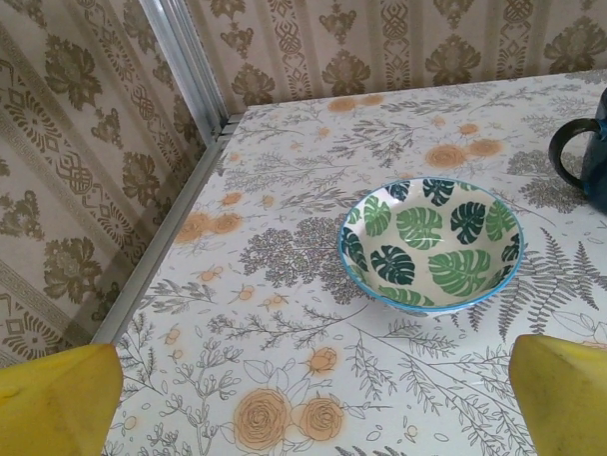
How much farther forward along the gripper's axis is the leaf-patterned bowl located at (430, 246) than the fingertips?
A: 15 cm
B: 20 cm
B
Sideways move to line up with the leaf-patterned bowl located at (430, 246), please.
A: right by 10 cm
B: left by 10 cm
A
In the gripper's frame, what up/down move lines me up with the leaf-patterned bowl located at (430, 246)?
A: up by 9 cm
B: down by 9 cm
B
